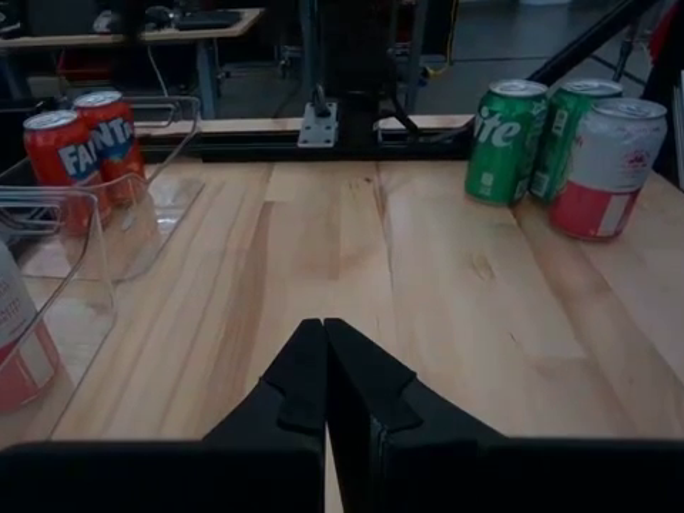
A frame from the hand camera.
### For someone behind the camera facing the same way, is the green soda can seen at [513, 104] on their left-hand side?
no

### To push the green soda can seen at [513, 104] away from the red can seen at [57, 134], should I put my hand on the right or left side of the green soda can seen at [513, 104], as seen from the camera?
left

